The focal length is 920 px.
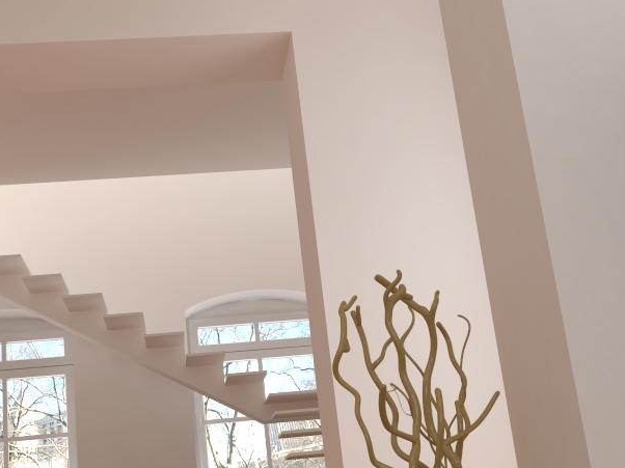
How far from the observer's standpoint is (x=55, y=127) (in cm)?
615

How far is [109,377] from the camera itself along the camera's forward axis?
7814 millimetres

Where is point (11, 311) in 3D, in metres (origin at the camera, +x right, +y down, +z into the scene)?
(-2.65, 0.69, 7.97)

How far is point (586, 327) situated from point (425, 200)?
275cm

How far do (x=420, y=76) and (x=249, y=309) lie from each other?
434cm

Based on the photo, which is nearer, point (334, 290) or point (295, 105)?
point (334, 290)

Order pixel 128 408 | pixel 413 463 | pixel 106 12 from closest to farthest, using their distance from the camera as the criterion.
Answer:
pixel 413 463, pixel 106 12, pixel 128 408

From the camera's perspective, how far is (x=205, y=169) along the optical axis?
7.16 m

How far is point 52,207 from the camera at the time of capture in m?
8.24

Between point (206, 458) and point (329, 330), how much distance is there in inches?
170

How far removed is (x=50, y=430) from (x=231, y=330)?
7.30 ft

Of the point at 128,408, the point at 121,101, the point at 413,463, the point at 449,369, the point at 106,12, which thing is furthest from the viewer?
the point at 128,408

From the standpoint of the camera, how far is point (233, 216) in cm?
844

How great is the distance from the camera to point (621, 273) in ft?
5.62

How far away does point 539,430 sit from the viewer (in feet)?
5.91

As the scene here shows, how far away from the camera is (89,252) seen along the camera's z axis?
8141mm

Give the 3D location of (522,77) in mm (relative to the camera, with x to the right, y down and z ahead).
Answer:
(404, -301, 1817)

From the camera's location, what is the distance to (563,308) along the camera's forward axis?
1.67 m

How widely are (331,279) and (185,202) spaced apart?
442cm

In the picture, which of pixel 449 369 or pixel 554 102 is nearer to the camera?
pixel 554 102

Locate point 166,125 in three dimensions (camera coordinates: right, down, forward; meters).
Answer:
(-1.01, -0.75, 6.33)

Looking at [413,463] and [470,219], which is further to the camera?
[470,219]

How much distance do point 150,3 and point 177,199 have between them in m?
3.98
